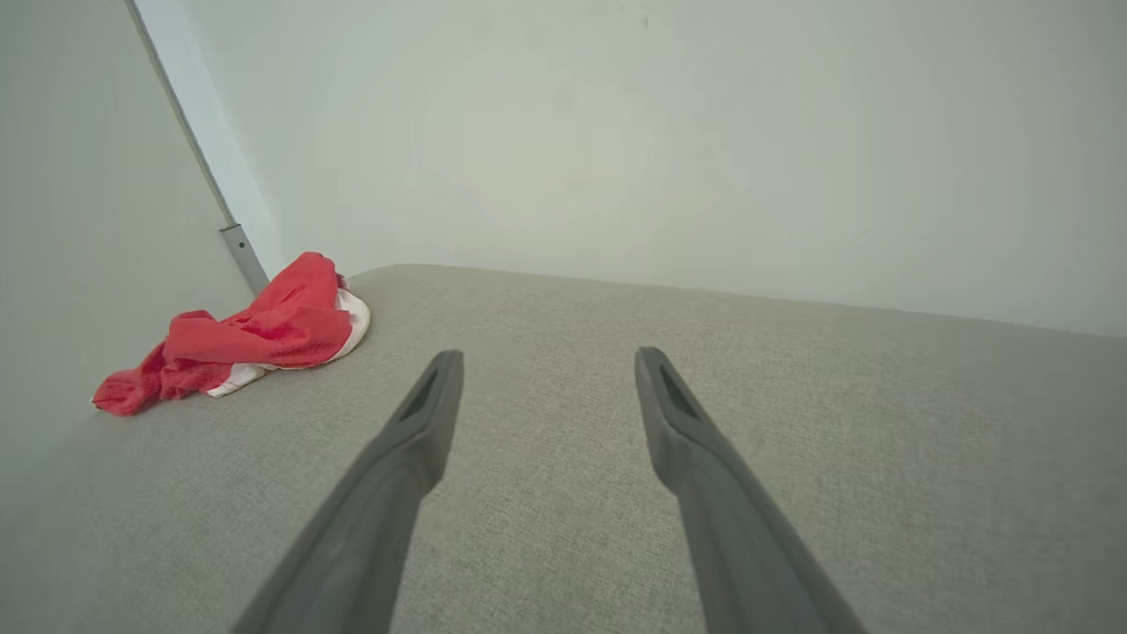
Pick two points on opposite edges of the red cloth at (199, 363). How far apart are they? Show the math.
Actual span ≈ 23.0 cm
Edge pixels: (106, 410), (336, 296)
Span in the image = √((336 - 106)² + (410 - 296)²) = 257 px
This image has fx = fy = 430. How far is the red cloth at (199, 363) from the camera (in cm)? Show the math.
Distance = focal length × actual span / span in the image = 430 × 23.0 / 257 = 38.5 cm
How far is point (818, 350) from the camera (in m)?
0.28
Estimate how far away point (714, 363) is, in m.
0.28
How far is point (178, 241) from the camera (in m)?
0.87
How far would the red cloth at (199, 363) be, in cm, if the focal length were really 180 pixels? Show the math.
Distance = focal length × actual span / span in the image = 180 × 23.0 / 257 = 16.1 cm
